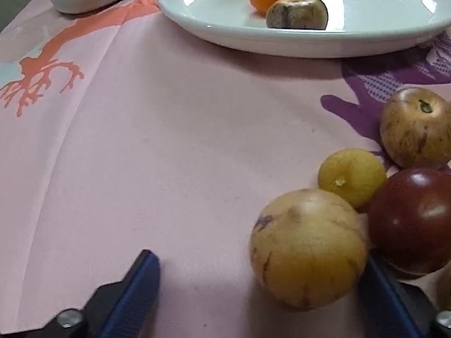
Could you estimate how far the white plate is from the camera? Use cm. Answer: Maybe 24.8 centimeters.
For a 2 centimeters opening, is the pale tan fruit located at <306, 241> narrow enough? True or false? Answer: False.
